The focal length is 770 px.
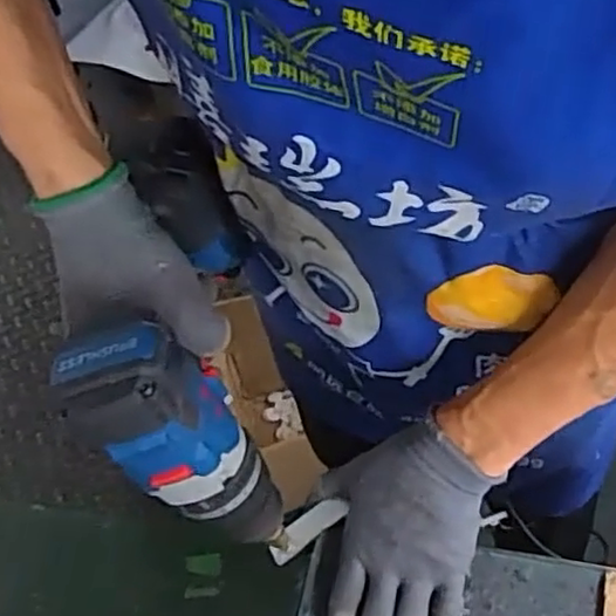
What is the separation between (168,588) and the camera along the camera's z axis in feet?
4.207

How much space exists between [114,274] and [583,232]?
0.829ft

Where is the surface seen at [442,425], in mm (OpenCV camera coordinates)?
(86, 76, 484)

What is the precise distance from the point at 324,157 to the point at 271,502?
241 millimetres

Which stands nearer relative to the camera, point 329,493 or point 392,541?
point 392,541

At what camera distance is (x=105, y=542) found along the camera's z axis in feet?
4.450

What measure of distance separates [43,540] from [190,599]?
0.925ft

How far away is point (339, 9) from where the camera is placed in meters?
0.242

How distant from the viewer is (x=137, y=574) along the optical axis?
4.304 feet

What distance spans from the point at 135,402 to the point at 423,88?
0.641 feet

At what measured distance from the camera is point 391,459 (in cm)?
50.8

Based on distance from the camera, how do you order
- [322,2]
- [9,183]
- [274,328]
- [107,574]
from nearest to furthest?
[322,2]
[274,328]
[107,574]
[9,183]

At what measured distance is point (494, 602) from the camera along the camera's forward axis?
0.494 m

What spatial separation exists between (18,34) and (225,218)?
164mm

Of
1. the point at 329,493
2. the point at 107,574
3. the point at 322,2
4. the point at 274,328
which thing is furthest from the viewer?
the point at 107,574

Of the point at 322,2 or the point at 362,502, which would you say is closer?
the point at 322,2

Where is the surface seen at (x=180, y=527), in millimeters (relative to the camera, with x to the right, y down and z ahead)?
(-208, 373, 1330)

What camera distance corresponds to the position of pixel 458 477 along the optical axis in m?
0.487

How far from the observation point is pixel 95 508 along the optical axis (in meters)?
1.390

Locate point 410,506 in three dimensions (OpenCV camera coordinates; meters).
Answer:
(0.068, 0.131, 0.495)

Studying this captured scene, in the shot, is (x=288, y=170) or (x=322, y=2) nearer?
(x=322, y=2)

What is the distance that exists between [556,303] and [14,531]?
1198 mm

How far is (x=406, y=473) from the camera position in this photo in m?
0.498
